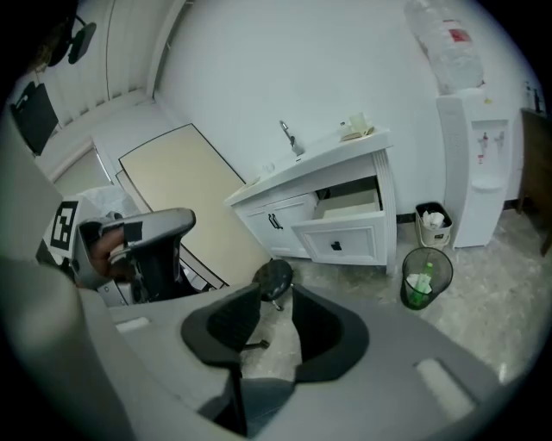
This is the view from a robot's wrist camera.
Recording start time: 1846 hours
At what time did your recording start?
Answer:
1846 hours
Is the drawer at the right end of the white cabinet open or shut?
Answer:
The drawer is pulled open.
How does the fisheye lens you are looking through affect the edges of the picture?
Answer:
The view is curved and distorted, with dark corners around a rounded image.
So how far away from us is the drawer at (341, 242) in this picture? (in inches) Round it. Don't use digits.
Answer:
fifteen inches
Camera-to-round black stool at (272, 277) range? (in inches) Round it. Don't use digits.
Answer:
thirty-four inches
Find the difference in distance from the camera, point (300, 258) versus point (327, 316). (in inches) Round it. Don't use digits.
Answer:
forty-four inches
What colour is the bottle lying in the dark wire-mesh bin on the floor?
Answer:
Green
